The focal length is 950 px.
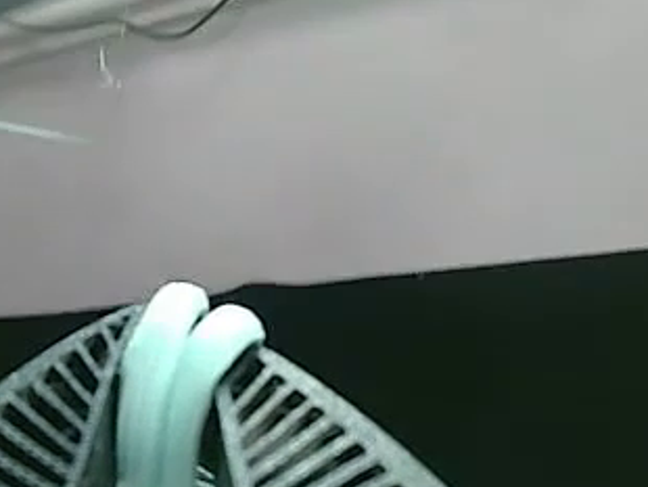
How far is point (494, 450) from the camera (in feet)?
1.87

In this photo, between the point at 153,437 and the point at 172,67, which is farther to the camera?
the point at 172,67

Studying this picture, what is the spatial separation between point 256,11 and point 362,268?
0.675ft

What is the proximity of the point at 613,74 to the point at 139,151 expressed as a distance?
0.979ft

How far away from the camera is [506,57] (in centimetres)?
52.9

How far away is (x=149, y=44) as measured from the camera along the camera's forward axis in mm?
565

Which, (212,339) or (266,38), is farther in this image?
(266,38)

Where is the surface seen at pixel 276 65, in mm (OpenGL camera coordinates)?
(-27, 105, -557)

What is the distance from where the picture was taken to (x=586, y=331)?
0.61 metres

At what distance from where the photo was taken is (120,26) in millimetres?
547

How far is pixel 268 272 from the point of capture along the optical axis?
2.246 feet

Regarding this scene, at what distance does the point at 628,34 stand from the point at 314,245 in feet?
0.81

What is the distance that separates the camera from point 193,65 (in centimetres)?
57.0

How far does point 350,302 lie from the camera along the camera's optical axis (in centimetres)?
69.7

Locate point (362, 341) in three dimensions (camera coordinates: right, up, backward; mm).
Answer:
(26, -68, -673)

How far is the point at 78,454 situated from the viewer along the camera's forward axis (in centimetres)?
10.4

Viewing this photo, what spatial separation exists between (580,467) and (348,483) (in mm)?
469

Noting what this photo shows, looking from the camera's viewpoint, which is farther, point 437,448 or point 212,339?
point 437,448

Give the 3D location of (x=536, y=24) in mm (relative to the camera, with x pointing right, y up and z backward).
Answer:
(111, 116, -513)

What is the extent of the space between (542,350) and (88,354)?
0.52m

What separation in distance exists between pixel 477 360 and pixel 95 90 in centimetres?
30.0
